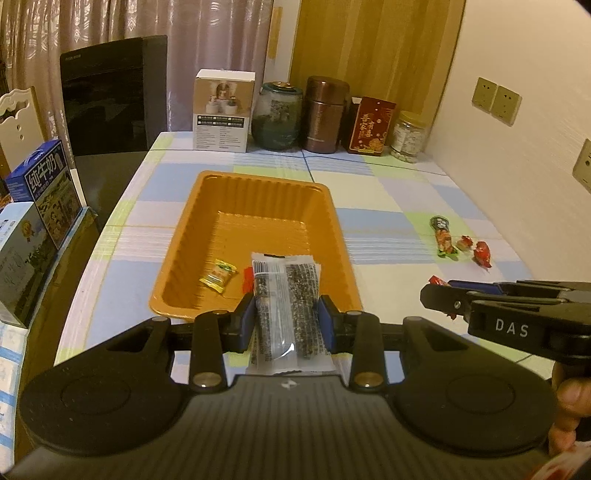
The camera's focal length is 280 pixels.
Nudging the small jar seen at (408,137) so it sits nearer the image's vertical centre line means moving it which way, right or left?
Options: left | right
left
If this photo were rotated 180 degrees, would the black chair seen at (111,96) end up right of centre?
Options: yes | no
yes
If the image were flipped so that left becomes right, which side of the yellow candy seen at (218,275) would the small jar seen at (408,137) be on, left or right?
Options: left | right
left
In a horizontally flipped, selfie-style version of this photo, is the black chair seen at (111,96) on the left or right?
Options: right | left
right
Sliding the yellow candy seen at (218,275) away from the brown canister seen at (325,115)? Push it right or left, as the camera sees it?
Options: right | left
left
